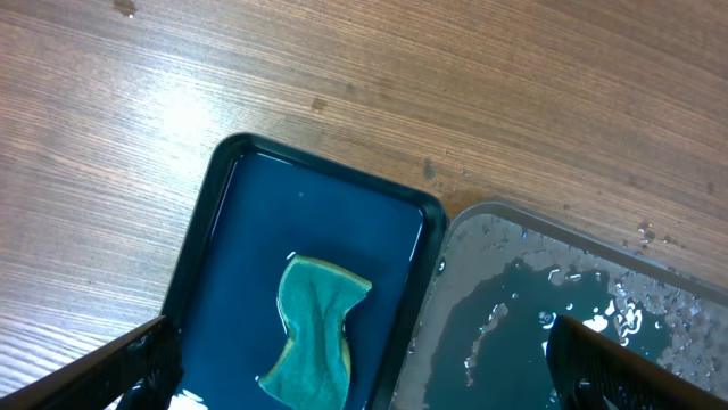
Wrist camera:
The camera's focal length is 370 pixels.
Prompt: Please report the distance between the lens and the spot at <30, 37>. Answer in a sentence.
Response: Looking through the camera, the spot at <30, 37> is about 29.4cm away.

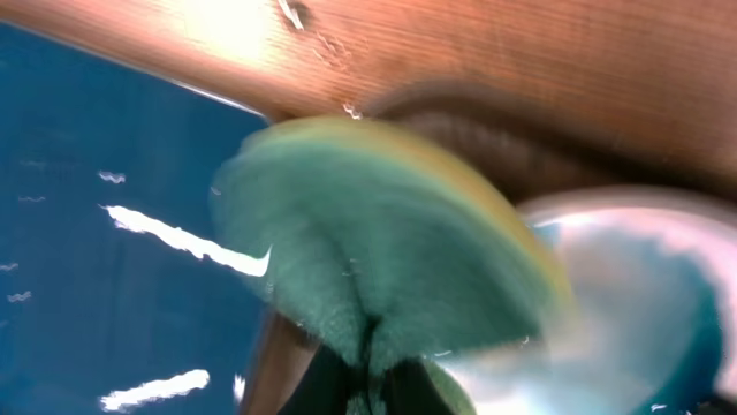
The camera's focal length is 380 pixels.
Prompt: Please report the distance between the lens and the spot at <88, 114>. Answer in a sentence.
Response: Looking through the camera, the spot at <88, 114> is about 16.1cm away.

